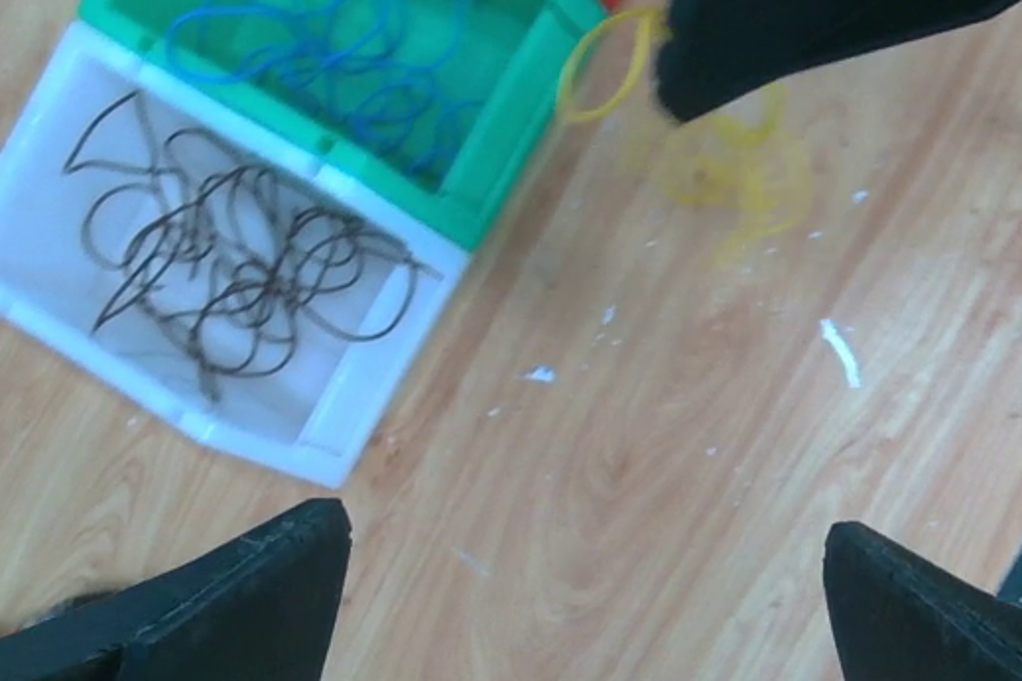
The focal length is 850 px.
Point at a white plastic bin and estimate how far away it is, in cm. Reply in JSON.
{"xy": [318, 428], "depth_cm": 36.4}
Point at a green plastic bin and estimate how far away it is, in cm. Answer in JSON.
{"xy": [532, 14], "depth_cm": 38.3}
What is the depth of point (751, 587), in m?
0.39
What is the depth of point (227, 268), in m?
0.41
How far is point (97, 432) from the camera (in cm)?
42.2
